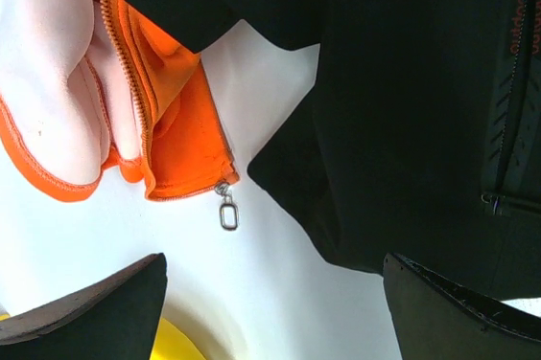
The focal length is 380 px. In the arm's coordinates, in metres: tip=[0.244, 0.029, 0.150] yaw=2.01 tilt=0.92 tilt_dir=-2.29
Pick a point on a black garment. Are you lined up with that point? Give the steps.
Black garment: at (446, 84)
Spot straight below the gripper: (338, 238)
Error right in the image ≈ 0.059 m
Error up in the image ≈ 0.075 m
Image right, in the arm's axes = (cos(yaw), sin(yaw)) = (cos(2.01), sin(2.01)) = (-0.425, 0.905)
Image up, in the arm's axes = (-sin(yaw), cos(yaw)) = (-0.905, -0.425)
Move = error right × image right + error up × image up = 0.059 × (-0.425, 0.905) + 0.075 × (-0.905, -0.425) = (-0.093, 0.022) m
Goal = tip + move = (0.244, 0.029) + (-0.093, 0.022) = (0.151, 0.051) m
Length of the move = √((-0.093)² + 0.022²) = 0.096 m
Lined up (within 0.02 m)? 0.096 ≥ 0.02, so no
